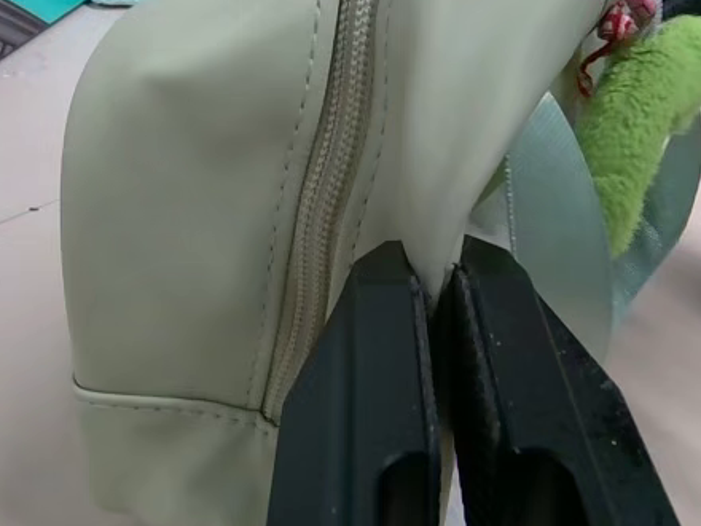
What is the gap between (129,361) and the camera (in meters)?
0.13

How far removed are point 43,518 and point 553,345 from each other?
17.3 centimetres

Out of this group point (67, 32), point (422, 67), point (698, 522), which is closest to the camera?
point (422, 67)

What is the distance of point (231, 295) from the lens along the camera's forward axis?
0.12 m

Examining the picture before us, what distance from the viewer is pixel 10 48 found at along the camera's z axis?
404mm

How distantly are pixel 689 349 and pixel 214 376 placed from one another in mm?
248

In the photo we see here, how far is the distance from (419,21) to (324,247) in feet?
0.14

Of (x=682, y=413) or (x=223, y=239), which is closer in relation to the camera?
(x=223, y=239)

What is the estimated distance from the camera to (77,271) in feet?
0.40

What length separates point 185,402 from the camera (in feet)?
0.41

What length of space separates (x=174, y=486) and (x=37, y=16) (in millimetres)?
410

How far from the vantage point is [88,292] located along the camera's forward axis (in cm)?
12.2

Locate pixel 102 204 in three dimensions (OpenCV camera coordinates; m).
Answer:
(-0.045, -0.011, 0.115)

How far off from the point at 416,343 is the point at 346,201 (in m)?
0.04

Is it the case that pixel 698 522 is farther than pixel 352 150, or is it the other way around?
pixel 698 522

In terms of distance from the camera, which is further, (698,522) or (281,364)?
(698,522)

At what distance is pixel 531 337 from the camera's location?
69 millimetres

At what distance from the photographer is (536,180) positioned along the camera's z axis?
0.11 metres

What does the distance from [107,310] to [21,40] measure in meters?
0.38

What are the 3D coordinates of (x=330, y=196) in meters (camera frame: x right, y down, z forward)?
(-0.003, -0.011, 0.107)

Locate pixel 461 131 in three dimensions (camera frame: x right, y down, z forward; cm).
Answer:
(1.5, -1.8, 8.4)

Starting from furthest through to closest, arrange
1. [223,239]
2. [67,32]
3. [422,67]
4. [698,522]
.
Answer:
1. [67,32]
2. [698,522]
3. [223,239]
4. [422,67]

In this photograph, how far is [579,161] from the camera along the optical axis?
11.5 centimetres
